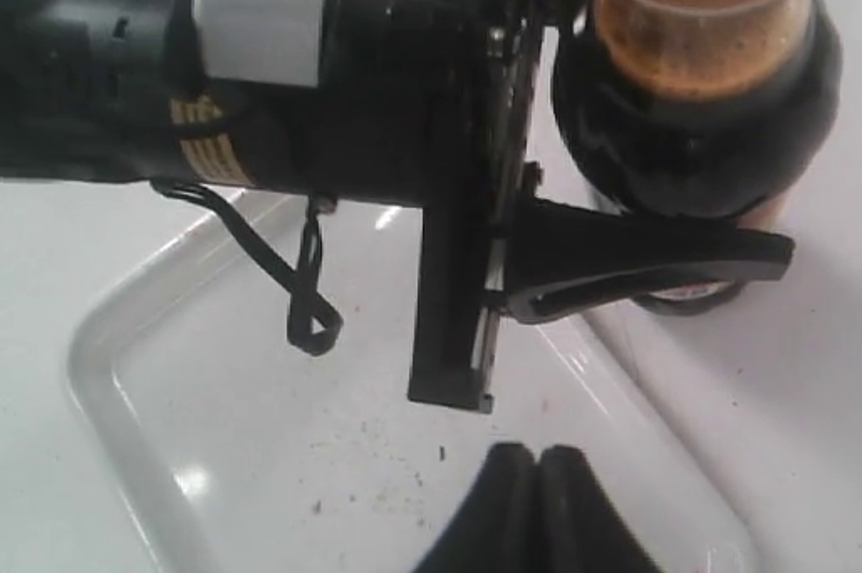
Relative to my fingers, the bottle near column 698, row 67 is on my right.
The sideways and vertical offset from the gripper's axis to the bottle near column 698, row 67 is 1.2 in right and 2.3 in up.
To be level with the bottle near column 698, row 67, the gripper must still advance 2.2 in.
